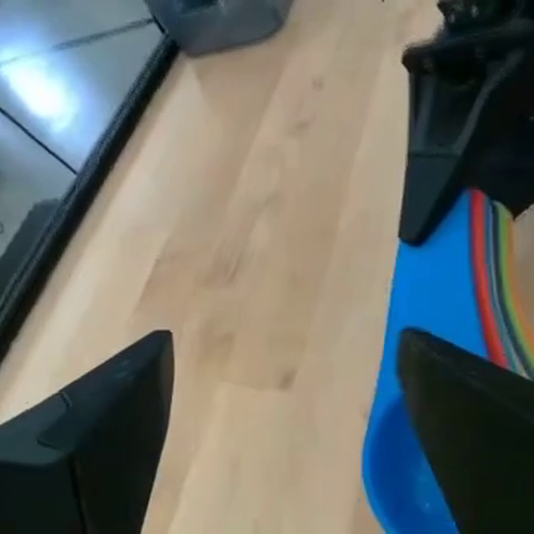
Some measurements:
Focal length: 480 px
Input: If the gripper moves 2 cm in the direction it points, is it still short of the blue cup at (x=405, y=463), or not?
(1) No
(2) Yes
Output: 2
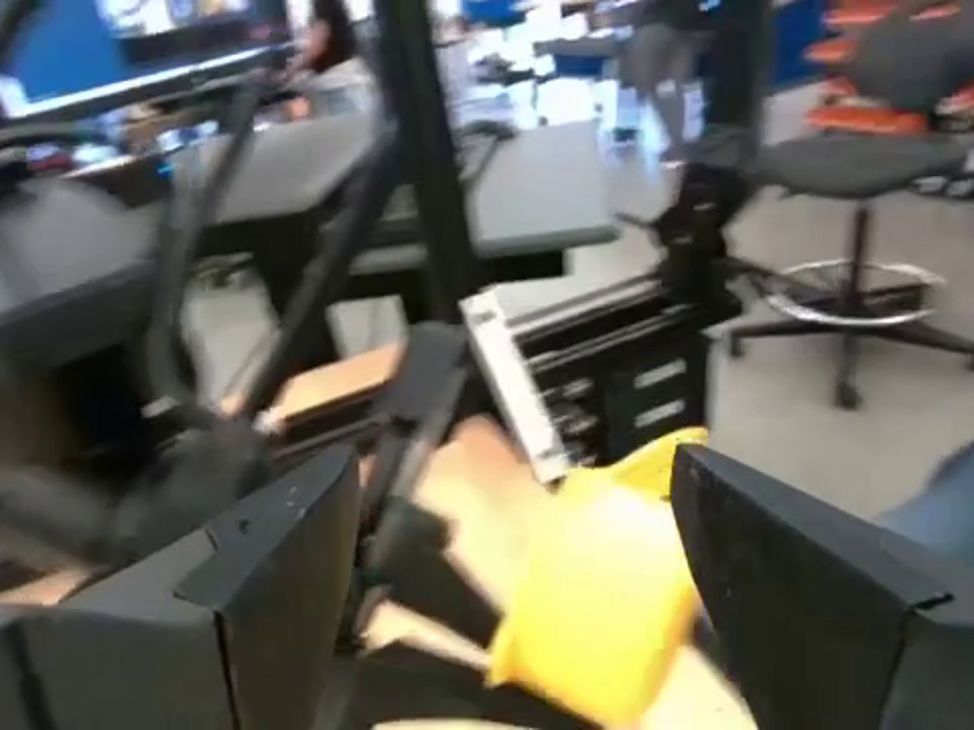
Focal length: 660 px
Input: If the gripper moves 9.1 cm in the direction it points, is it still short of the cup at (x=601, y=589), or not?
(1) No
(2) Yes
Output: 1
